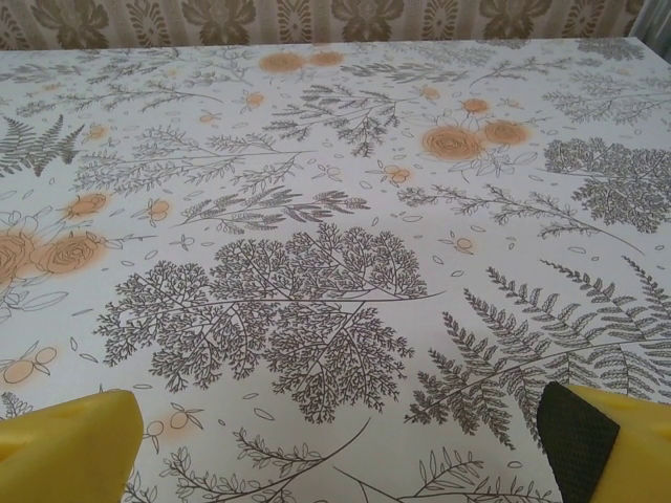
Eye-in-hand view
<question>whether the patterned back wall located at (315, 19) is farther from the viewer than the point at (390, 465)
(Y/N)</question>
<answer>Y</answer>
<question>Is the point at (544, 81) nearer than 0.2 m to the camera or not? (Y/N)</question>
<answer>N</answer>
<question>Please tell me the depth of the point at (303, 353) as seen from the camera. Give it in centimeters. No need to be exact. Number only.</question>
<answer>18</answer>
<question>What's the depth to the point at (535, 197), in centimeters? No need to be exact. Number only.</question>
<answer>24</answer>
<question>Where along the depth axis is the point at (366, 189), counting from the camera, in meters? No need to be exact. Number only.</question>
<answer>0.25</answer>
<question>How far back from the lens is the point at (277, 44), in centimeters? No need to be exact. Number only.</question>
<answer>41</answer>
